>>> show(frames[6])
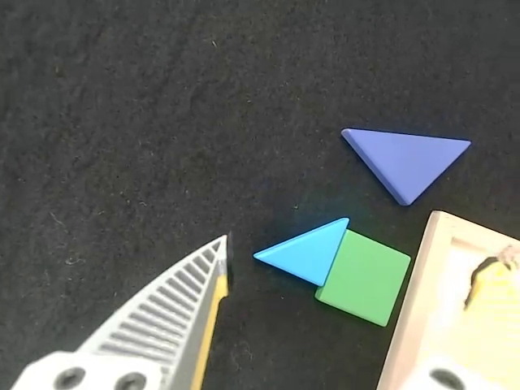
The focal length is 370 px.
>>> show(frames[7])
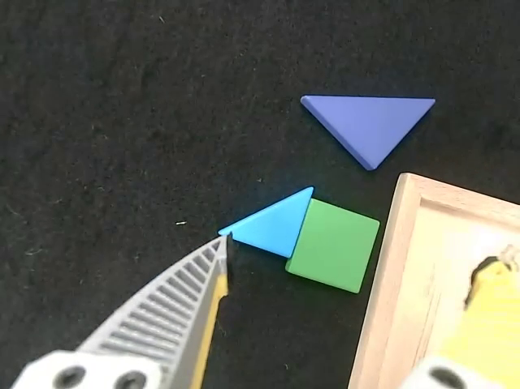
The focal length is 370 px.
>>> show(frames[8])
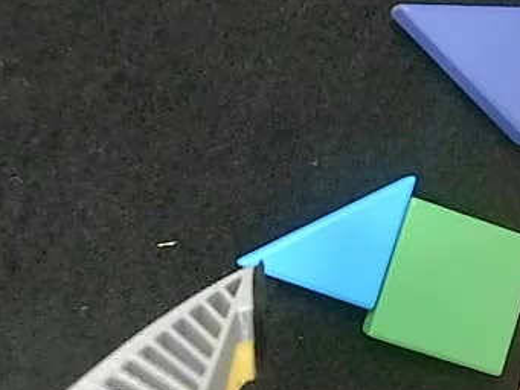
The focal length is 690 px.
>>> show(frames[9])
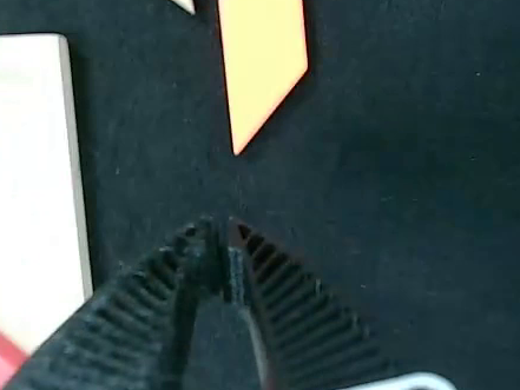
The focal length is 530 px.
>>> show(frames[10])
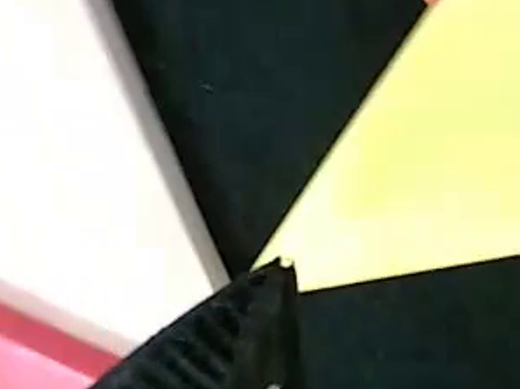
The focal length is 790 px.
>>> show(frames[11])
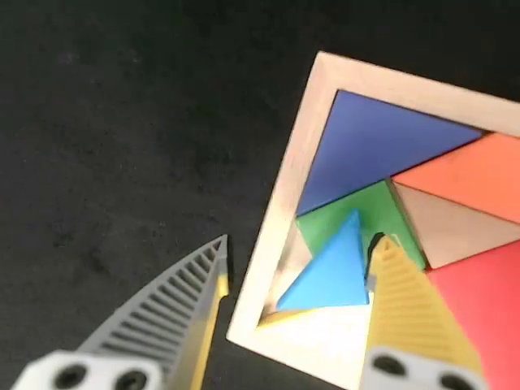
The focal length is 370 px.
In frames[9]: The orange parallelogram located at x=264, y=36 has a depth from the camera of seventeen centimetres.
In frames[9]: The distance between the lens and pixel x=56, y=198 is seventeen centimetres.
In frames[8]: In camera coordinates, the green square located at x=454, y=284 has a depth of sixteen centimetres.
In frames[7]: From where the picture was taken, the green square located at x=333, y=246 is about sixteen centimetres away.
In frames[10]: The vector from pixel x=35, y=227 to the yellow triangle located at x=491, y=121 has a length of nine centimetres.
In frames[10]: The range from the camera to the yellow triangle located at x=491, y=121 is thirteen centimetres.
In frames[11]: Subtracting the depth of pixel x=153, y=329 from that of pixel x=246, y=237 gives six centimetres.
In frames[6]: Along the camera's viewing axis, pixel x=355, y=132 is seventeen centimetres out.
